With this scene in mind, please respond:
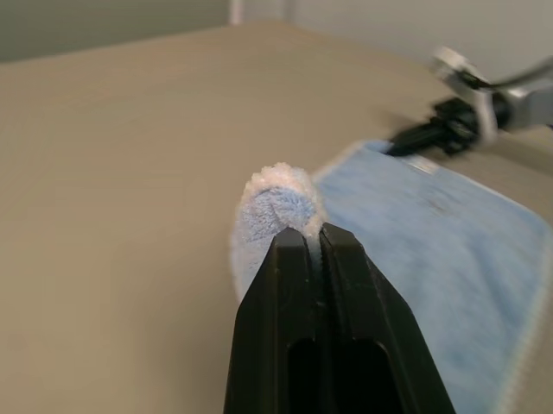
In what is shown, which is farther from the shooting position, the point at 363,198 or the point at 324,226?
the point at 363,198

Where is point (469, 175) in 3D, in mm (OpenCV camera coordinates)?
(223, -38, 390)

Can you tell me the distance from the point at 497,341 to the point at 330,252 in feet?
0.72

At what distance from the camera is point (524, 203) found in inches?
14.28

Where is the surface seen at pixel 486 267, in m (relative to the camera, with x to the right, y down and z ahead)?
(0.174, 0.049, 0.280)

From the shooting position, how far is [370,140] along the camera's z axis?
0.43 metres

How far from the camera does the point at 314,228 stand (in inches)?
3.62

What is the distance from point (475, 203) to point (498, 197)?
0.04 meters

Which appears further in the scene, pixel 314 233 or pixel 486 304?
pixel 486 304

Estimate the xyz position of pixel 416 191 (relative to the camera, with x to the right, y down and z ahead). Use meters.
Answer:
(0.144, -0.017, 0.349)

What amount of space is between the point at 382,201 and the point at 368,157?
78 millimetres

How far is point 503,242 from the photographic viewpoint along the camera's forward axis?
1.008 feet

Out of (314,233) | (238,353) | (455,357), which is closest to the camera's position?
(238,353)

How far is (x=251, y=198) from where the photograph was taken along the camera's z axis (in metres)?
0.11

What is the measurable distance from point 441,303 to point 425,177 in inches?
6.65

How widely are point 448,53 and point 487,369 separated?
0.993ft

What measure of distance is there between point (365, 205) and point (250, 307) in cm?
27.1

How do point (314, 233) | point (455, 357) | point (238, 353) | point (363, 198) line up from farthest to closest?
point (363, 198) > point (455, 357) > point (314, 233) > point (238, 353)

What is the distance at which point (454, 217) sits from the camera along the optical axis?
325mm

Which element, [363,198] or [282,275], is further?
[363,198]

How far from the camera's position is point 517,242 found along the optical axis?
1.017 ft

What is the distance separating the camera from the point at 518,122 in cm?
34.8

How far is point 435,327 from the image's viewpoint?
229mm
